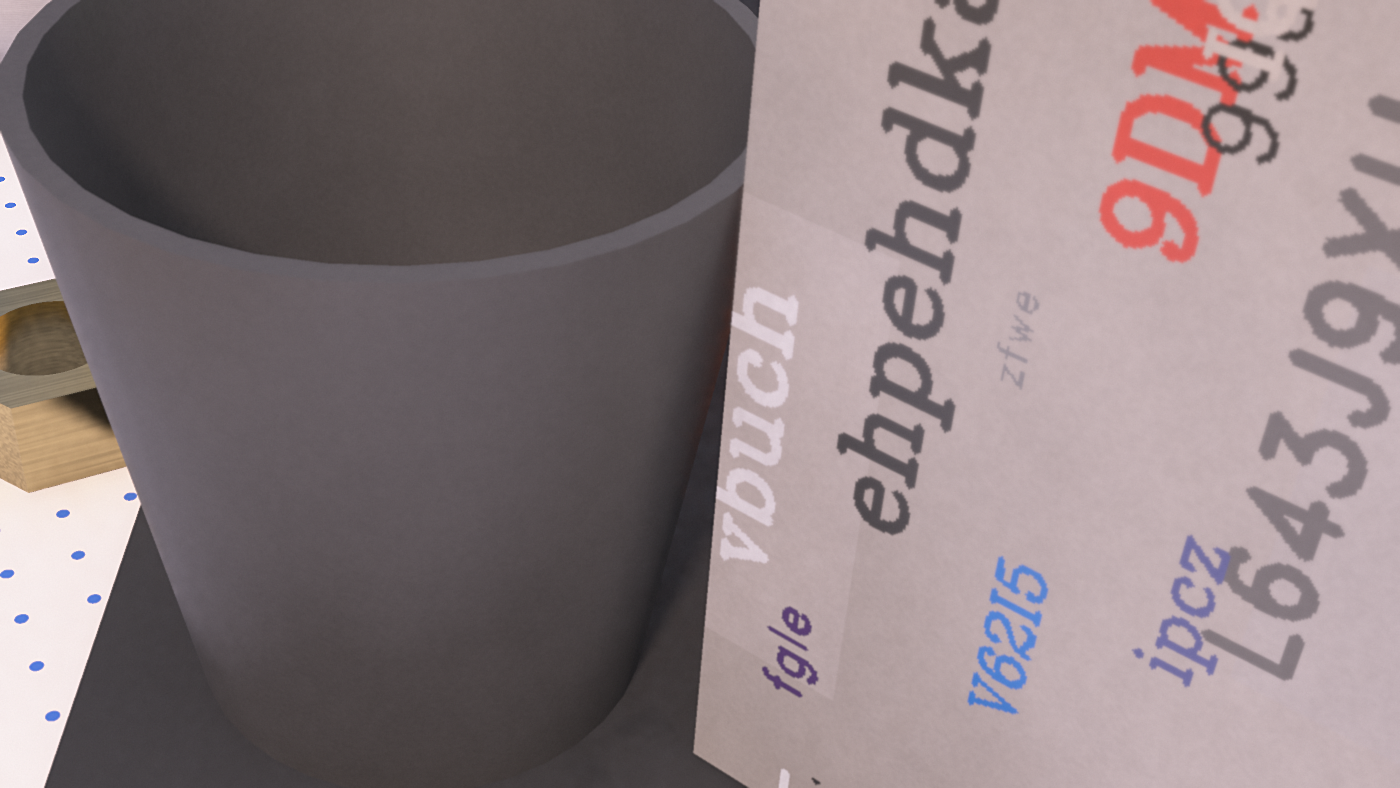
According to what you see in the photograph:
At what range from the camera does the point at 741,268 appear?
8.05 inches

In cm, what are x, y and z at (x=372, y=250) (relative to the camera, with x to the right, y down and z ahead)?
(-4.8, -2.1, 27.0)

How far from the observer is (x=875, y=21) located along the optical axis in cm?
17.8

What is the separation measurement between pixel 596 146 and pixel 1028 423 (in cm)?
9.1

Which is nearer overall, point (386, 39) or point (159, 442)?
point (159, 442)

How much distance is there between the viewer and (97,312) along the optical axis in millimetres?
198

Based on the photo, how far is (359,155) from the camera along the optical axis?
26.3cm

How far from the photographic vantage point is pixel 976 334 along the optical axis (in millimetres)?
188

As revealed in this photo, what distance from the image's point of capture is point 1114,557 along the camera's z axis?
190mm

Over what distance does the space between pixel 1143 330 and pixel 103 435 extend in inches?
7.02

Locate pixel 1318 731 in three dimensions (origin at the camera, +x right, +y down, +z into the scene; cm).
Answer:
(6.2, 3.4, 18.4)

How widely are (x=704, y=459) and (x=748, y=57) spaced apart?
9.4 centimetres

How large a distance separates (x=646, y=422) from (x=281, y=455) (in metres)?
0.041

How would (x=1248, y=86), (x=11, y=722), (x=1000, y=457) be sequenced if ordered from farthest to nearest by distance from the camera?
(x=11, y=722) > (x=1000, y=457) > (x=1248, y=86)

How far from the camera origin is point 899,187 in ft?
0.608

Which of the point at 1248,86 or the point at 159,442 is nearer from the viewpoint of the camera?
the point at 1248,86

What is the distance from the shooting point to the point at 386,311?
18.2 cm

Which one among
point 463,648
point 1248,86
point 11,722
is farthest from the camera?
point 11,722

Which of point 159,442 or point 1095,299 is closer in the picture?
point 1095,299

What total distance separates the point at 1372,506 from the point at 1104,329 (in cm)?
2.9

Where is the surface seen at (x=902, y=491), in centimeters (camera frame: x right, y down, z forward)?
(2.2, 1.1, 20.5)

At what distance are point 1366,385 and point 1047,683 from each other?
57 mm

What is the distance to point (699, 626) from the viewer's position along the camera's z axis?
10.77 inches
